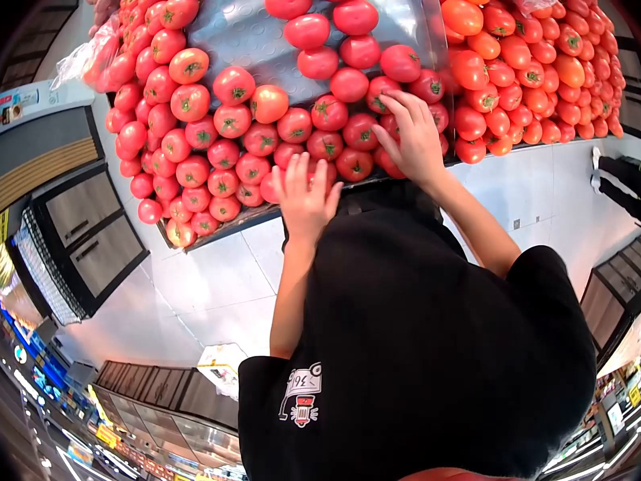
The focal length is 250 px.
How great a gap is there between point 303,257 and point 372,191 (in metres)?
0.196

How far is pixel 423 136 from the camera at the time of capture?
0.319m

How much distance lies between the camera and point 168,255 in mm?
1618

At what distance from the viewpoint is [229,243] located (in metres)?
1.604

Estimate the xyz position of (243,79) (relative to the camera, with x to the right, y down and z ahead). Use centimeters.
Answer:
(-12.1, -25.3, 31.2)

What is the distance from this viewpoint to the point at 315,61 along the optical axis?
12.16 inches

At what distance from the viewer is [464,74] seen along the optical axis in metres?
0.265

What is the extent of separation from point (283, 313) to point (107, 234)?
5.586 ft

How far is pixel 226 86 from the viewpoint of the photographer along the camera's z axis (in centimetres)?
30.8

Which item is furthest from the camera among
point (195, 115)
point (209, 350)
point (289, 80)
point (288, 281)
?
point (209, 350)

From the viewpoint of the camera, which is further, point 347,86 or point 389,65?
point 347,86

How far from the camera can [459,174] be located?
1.248 metres

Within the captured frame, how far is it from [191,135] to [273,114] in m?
0.164

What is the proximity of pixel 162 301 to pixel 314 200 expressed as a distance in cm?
220.1

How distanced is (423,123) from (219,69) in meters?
0.351

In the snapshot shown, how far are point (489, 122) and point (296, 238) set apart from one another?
1.447 feet

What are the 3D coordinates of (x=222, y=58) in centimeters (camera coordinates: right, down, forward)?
(-17.0, -31.3, 31.2)

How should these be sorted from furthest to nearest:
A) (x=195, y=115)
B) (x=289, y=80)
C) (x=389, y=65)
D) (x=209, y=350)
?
(x=209, y=350) > (x=289, y=80) > (x=195, y=115) > (x=389, y=65)

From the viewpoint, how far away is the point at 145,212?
0.497 meters

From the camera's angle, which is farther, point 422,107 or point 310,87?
point 310,87

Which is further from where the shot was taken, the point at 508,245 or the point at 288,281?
the point at 288,281

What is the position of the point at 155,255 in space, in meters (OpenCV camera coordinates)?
(-1.343, 0.108, 1.670)

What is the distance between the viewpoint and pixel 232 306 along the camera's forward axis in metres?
1.875
